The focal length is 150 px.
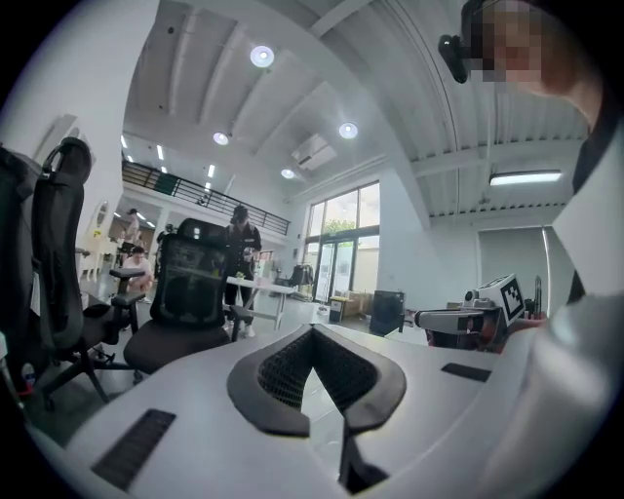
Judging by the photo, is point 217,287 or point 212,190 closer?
point 217,287

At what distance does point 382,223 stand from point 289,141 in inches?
180.12

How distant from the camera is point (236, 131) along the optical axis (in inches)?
179.28

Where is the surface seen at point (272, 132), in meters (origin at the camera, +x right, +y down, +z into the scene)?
(-1.449, -4.539, 4.602)

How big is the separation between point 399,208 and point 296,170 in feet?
14.544

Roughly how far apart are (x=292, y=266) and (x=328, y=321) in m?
3.611

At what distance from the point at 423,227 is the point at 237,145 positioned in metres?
7.609

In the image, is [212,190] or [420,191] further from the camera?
[212,190]

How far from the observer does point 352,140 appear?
4.011 metres

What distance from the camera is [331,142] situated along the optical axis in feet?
14.230

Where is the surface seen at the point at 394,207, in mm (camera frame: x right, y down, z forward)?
(2309, -1220, 3657)

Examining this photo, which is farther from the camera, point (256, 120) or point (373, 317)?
point (256, 120)

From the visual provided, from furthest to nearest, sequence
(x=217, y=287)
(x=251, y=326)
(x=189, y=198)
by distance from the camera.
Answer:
(x=189, y=198), (x=251, y=326), (x=217, y=287)

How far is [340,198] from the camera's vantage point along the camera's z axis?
558.8 cm

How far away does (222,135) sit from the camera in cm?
371.3

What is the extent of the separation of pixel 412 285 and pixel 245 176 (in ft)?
24.771

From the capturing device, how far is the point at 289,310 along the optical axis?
3.595 metres

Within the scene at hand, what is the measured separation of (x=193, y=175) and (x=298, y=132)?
4.638 m

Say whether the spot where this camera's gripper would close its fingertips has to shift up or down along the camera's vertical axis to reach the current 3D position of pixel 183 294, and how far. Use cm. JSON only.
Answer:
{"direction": "down", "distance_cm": 22.5}

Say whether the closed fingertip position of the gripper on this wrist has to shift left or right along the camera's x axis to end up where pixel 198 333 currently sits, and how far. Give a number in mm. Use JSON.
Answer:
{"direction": "left", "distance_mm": 654}

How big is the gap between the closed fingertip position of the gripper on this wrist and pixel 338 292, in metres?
3.957

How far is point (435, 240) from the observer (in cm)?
276.1

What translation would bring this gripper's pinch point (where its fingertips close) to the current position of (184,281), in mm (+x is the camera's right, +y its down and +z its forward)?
(-816, 140, 657)

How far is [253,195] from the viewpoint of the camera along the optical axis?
20.841ft

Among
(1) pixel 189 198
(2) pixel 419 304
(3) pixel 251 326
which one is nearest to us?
(3) pixel 251 326

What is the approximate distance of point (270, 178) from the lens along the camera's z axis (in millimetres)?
6803

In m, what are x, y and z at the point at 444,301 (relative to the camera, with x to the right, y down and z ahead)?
(2.789, 1.058, 2.364)
